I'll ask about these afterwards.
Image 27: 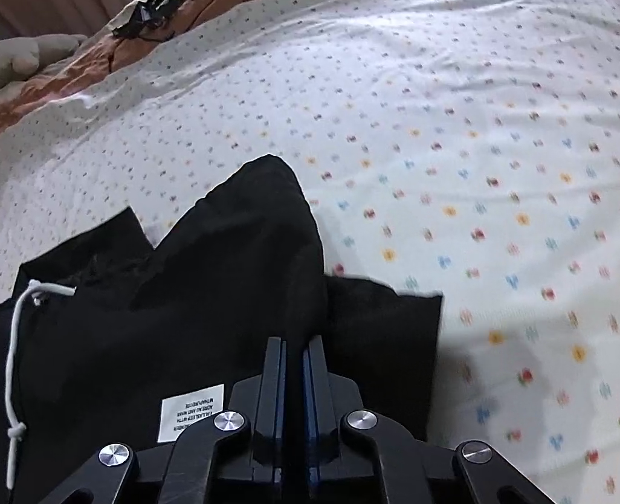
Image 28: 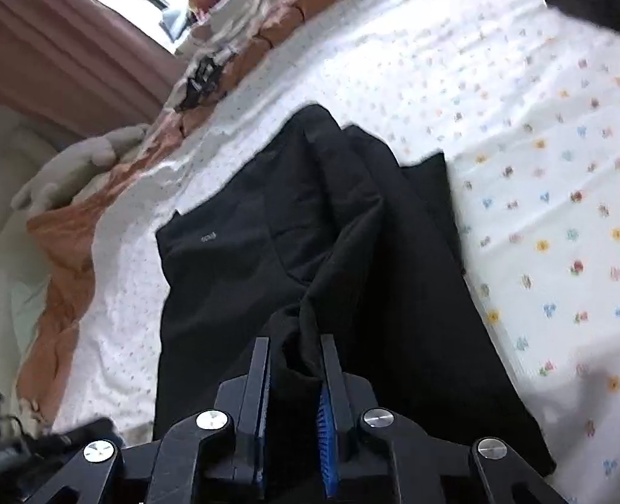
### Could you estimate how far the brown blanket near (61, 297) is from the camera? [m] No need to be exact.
1.03 m

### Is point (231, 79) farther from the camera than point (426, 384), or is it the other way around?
Point (231, 79)

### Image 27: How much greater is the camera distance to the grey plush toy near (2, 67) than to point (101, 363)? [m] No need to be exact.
0.56 m

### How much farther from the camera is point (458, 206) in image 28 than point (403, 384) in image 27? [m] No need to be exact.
0.09 m

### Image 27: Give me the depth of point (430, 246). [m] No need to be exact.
0.21 m

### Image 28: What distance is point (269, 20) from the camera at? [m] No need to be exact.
0.72 m

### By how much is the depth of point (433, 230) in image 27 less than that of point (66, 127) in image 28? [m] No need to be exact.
1.31 m

